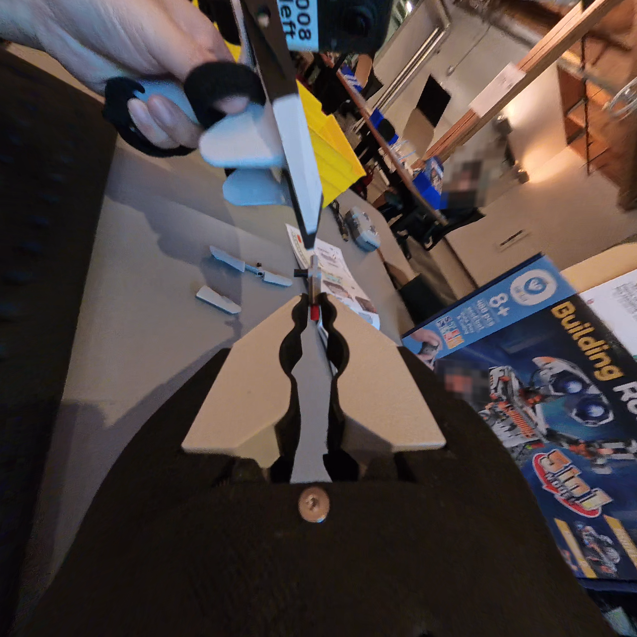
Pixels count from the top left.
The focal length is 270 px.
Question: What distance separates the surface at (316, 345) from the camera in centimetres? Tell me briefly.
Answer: That's 30.2 centimetres.

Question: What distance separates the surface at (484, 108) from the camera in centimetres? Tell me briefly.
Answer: That's 283.2 centimetres.

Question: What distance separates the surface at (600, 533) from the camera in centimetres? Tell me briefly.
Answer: That's 25.9 centimetres.

